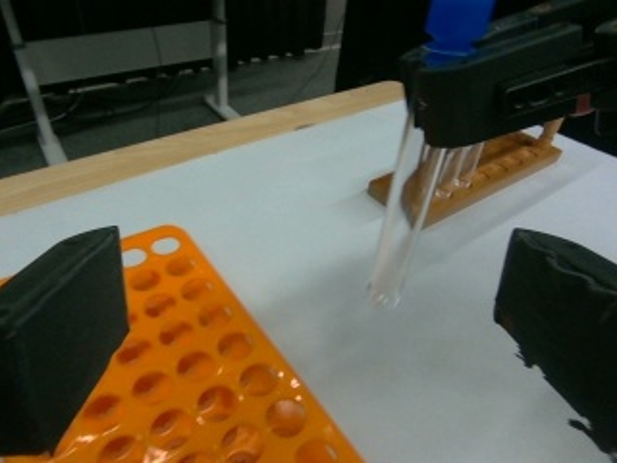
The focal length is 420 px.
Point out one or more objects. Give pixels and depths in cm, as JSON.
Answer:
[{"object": "wooden rack", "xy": [488, 168], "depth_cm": 44.4}, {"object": "orange rack", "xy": [191, 377], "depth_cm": 19.8}]

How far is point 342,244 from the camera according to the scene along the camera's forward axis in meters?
0.354

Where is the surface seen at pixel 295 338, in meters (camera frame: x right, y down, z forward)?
(-0.009, 0.071, 0.276)

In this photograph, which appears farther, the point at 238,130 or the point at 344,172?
the point at 238,130

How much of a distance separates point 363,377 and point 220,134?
36.9 cm

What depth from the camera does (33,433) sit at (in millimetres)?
61

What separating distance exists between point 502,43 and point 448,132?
0.092 ft

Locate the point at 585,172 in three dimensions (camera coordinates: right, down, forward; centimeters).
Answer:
(30.6, -6.5, 49.2)

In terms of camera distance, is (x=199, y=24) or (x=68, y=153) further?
(x=199, y=24)

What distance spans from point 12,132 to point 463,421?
1992 millimetres

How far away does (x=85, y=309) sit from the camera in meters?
0.074

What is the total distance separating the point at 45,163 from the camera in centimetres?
149.2

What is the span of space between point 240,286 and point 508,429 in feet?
0.616

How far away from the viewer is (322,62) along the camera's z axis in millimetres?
2620

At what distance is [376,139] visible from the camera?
50.7cm

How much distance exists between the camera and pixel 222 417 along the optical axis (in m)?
0.183

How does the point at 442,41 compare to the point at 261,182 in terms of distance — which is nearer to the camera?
the point at 442,41

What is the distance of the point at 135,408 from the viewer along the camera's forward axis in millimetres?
179
